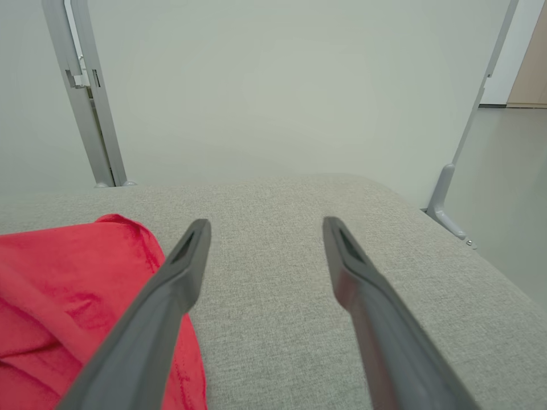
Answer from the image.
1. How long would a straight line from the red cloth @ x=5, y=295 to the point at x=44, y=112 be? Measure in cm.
58.8 centimetres
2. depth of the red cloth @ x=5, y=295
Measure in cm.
17.2 centimetres
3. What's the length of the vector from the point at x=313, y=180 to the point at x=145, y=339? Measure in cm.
42.0 centimetres
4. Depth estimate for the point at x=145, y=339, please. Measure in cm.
6.3 centimetres
